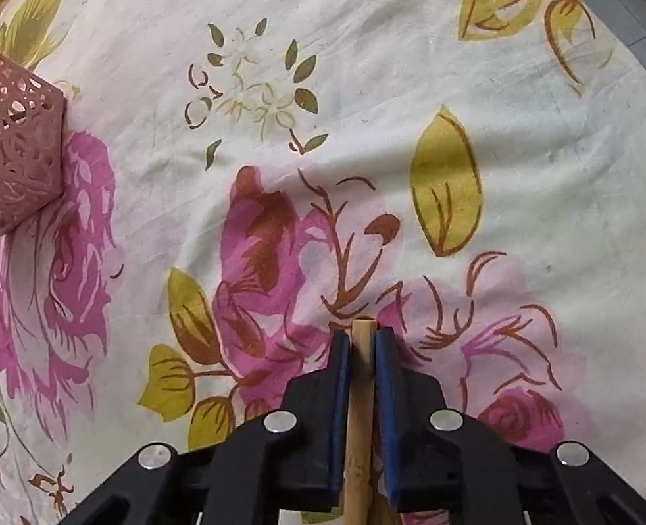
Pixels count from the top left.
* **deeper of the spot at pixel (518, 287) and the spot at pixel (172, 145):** The spot at pixel (172, 145)
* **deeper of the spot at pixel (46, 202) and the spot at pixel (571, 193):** The spot at pixel (46, 202)
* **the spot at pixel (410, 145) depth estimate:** 129 millimeters
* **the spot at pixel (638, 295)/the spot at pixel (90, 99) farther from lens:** The spot at pixel (90, 99)
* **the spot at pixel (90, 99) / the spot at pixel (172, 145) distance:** 76 millimeters
